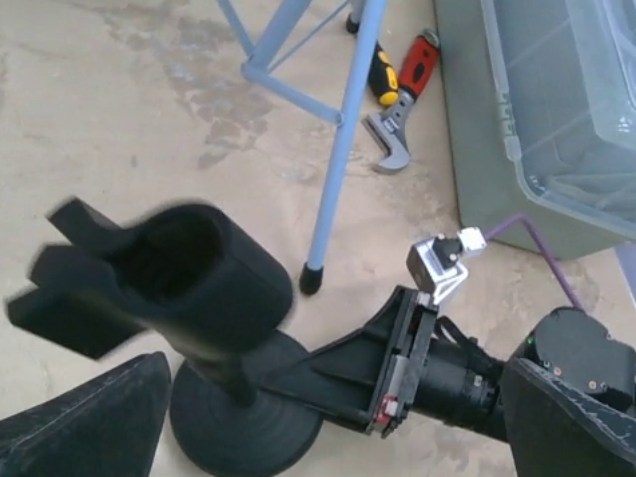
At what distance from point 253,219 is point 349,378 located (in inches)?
7.31

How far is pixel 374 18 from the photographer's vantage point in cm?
39.1

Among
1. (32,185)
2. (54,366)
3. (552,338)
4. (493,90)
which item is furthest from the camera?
(493,90)

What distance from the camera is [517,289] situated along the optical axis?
0.65 metres

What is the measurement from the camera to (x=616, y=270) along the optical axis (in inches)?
30.12

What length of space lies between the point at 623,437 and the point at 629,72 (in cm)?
53.6

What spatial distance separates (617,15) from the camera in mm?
568

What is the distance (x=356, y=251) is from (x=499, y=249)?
0.20 metres

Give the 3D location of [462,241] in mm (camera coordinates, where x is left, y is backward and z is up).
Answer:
(-113, -440, -2)

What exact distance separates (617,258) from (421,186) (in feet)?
1.15

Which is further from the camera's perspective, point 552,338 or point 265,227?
point 265,227

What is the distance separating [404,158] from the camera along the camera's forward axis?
620 mm

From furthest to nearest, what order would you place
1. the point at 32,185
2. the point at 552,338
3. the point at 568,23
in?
1. the point at 568,23
2. the point at 32,185
3. the point at 552,338

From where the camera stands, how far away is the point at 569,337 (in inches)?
13.05

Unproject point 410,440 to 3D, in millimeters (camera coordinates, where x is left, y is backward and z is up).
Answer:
(-83, -500, -180)

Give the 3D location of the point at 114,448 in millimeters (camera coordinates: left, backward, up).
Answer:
(40, -116, -42)

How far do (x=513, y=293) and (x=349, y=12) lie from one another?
0.38 m

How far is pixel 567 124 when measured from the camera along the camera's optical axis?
0.52 m

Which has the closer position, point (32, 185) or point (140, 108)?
point (32, 185)

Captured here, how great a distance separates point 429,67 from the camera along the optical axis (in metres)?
0.71

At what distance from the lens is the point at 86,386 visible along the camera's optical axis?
0.378 feet

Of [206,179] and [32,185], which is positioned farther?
[206,179]

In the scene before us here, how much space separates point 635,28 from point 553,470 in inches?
23.98
